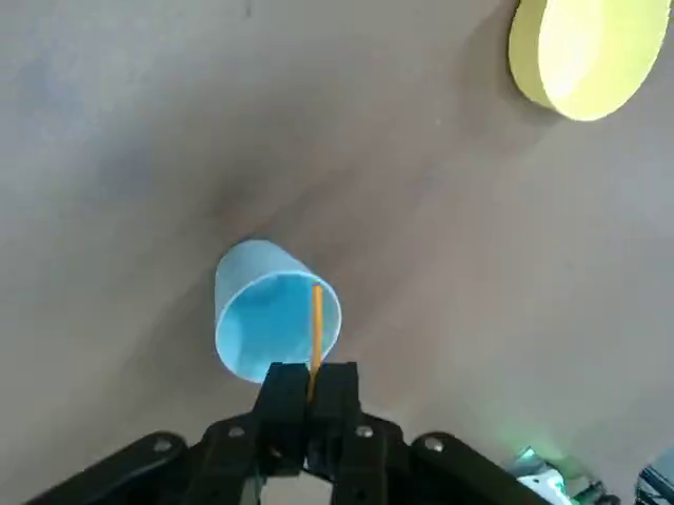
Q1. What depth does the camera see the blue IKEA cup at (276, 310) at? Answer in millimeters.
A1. The distance from the camera to the blue IKEA cup at (276, 310) is 304 millimeters.

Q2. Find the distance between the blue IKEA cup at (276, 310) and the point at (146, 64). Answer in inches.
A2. A straight line from the blue IKEA cup at (276, 310) to the point at (146, 64) would be 7 inches long.

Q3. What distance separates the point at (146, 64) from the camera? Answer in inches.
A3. From the viewpoint of this photo, the point at (146, 64) is 9 inches away.

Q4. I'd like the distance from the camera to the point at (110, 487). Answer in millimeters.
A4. Along the camera's viewing axis, the point at (110, 487) is 83 millimeters out.

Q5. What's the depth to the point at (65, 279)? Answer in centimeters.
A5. From the lens, the point at (65, 279) is about 26 centimeters away.

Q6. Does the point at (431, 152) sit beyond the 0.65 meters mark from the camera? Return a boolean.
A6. false

